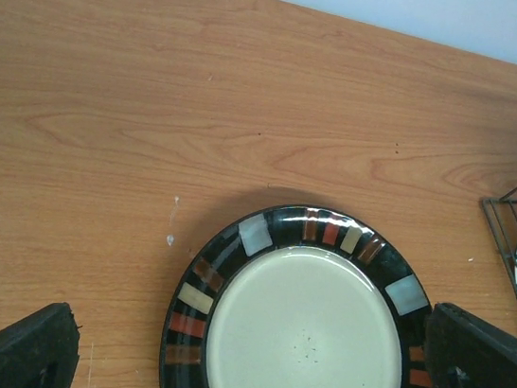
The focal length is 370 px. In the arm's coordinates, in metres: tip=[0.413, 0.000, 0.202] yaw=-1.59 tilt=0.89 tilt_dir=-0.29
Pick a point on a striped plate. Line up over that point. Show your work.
Striped plate: at (298, 311)
Spot straight below the gripper: (170, 341)
Gap right in the picture ≈ 0.099 m
Gap up in the picture ≈ 0.022 m
Picture right, in the arm's axes = (cos(yaw), sin(yaw)) = (cos(-1.59), sin(-1.59)) = (-0.019, -1.000)
Picture up, in the arm's axes = (-sin(yaw), cos(yaw)) = (1.000, -0.019)
Move = gap right × picture right + gap up × picture up = 0.099 × (-0.019, -1.000) + 0.022 × (1.000, -0.019) = (0.020, -0.099) m
Goal = tip + move = (0.413, 0.000) + (0.020, -0.099) = (0.433, -0.099) m
Distance to move = √(0.020² + (-0.099)²) = 0.101 m
Already lined up (within 0.02 m)? 0.101 ≥ 0.02, so no
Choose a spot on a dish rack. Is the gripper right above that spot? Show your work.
Dish rack: at (508, 212)
Spot straight below the gripper: (170, 341)
Gap right in the picture ≈ 0.365 m
Gap up in the picture ≈ 0.136 m
Picture right, in the arm's axes = (cos(yaw), sin(yaw)) = (cos(-1.59), sin(-1.59)) = (-0.019, -1.000)
Picture up, in the arm's axes = (-sin(yaw), cos(yaw)) = (1.000, -0.019)
Move = gap right × picture right + gap up × picture up = 0.365 × (-0.019, -1.000) + 0.136 × (1.000, -0.019) = (0.129, -0.368) m
Goal = tip + move = (0.413, 0.000) + (0.129, -0.368) = (0.542, -0.368) m
Distance to move = √(0.129² + (-0.368)²) = 0.390 m
Lined up (within 0.02 m)? 0.390 ≥ 0.02, so no
